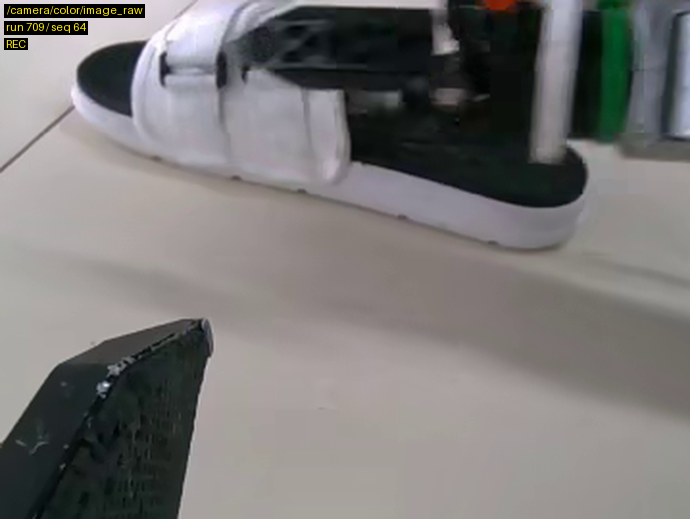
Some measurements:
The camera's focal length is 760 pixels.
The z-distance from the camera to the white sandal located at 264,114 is thirty-four centimetres.
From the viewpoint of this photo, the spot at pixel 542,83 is twenty-six centimetres away.
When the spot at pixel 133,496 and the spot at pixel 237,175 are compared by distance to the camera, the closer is the spot at pixel 133,496.
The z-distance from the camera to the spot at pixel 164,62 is thirty-five centimetres.
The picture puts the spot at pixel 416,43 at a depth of twenty-seven centimetres.
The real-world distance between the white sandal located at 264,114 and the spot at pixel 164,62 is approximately five centimetres.
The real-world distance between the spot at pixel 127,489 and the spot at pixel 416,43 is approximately twenty-two centimetres.
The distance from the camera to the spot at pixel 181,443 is nine centimetres.
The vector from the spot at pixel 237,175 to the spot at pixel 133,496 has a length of twenty-nine centimetres.
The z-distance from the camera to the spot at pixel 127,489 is eight centimetres.
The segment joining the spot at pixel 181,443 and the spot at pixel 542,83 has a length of twenty-one centimetres.
